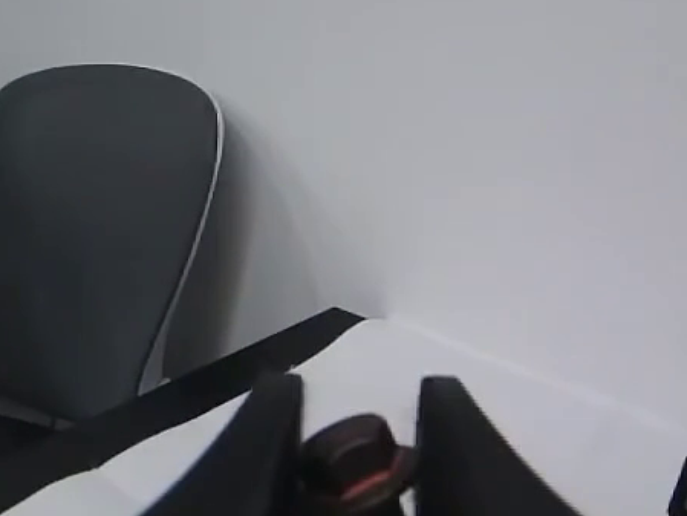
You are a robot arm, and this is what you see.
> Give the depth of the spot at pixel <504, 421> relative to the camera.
Somewhere near 68.6 cm.
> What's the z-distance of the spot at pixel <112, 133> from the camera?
It's about 97.4 cm away.
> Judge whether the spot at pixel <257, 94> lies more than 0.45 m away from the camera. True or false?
True
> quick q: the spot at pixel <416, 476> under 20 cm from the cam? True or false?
True
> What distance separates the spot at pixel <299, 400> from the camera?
10.8 cm or so.
